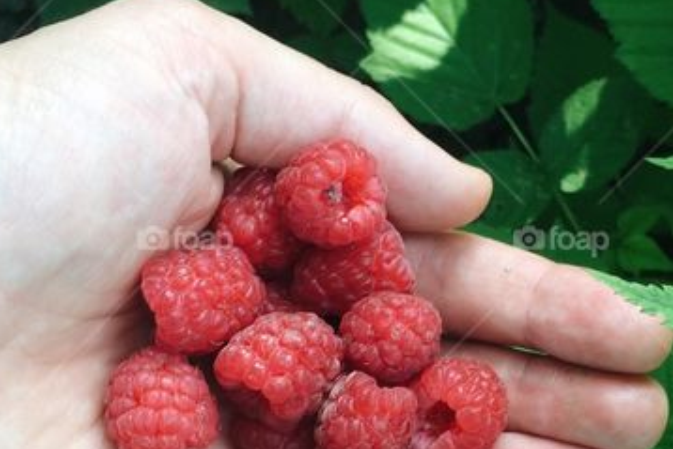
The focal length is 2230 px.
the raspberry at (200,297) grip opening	24 mm
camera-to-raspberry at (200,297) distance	510 mm
